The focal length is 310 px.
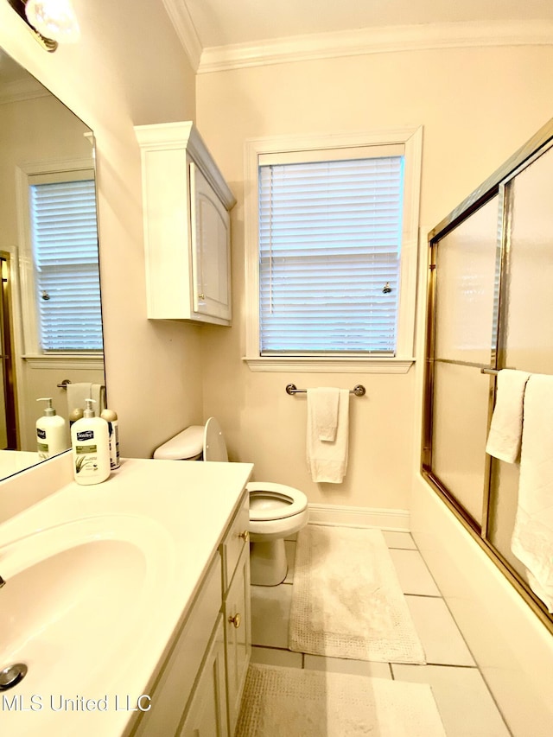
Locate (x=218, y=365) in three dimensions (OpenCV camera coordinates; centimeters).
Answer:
(-38, -2, 200)

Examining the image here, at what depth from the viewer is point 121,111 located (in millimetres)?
1151

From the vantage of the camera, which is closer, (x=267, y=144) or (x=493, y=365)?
(x=493, y=365)

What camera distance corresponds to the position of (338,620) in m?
1.32

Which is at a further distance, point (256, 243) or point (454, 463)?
point (256, 243)

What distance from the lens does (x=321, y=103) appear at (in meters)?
1.78

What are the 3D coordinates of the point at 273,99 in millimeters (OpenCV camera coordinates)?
(-18, -1583, 1807)

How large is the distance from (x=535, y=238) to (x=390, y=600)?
1610mm

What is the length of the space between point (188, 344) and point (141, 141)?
95 centimetres

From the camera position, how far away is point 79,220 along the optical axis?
967 millimetres

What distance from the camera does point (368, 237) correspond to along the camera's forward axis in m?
1.85

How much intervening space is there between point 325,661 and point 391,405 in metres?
1.26

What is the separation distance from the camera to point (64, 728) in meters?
0.33

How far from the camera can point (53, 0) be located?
29.4 inches

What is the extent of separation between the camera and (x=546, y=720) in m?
0.82

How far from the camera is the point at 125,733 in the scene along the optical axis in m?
0.33

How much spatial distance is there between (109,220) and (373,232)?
56.1 inches

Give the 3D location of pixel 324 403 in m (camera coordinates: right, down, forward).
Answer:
(0.29, 0.21, 1.86)

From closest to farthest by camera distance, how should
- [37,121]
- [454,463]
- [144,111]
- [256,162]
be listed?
[37,121]
[144,111]
[454,463]
[256,162]

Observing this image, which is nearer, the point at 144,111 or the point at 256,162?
the point at 144,111

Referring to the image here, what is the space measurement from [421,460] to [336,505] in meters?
0.61

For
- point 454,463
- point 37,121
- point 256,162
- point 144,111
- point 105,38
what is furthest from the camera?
point 256,162

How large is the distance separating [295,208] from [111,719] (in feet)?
6.88
